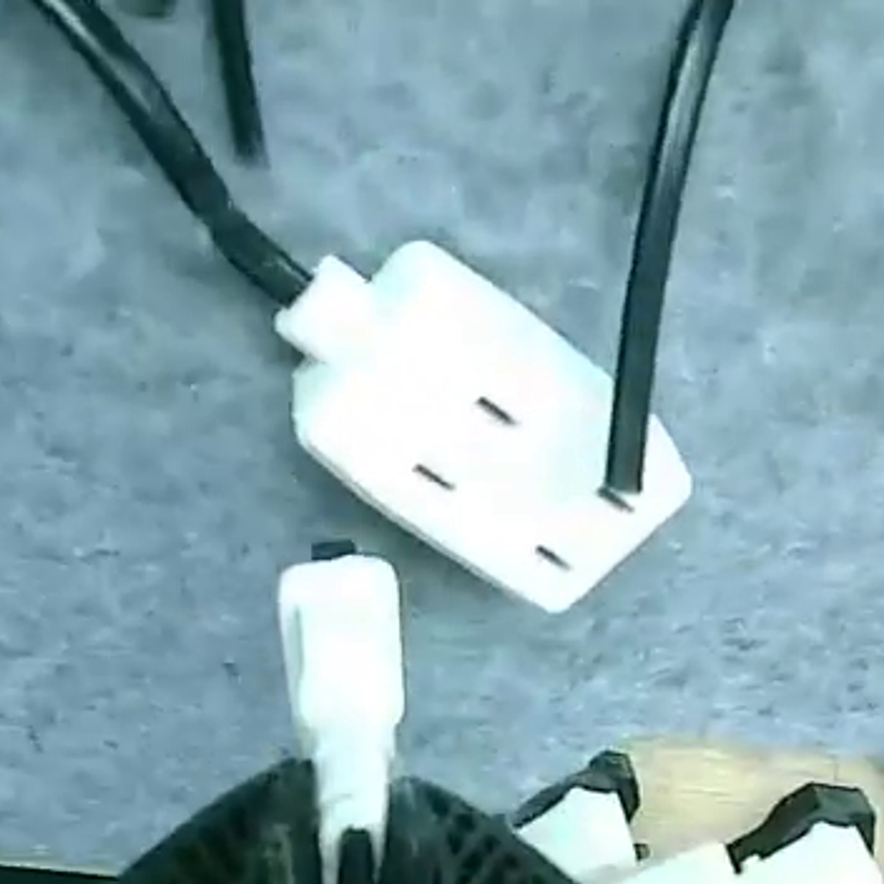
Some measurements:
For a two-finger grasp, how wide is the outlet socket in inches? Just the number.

1.3

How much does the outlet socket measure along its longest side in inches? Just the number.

2.1

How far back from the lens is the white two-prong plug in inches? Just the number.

5.4

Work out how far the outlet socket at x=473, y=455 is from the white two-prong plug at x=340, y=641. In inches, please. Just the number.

1.2

